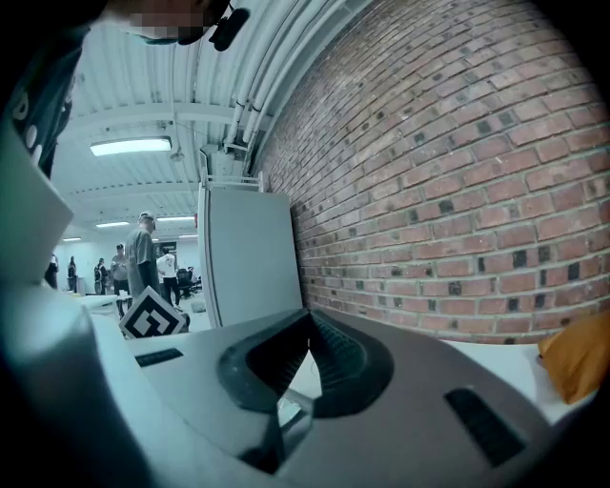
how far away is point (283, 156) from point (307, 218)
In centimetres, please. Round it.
67
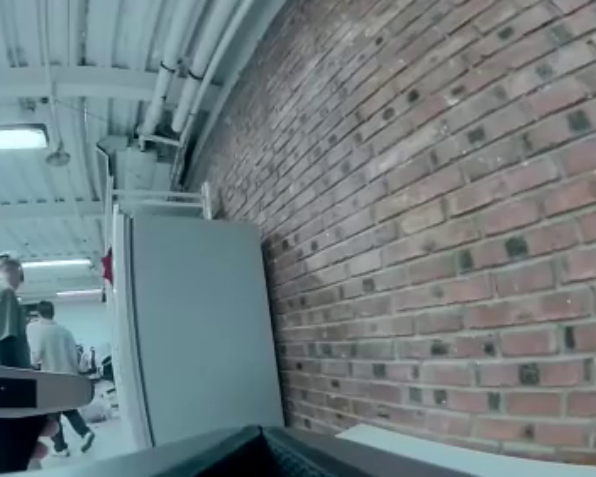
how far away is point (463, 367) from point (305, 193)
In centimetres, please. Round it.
71
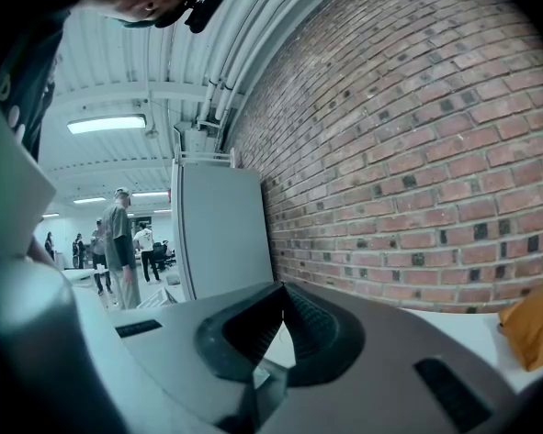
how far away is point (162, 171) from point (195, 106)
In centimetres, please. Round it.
217
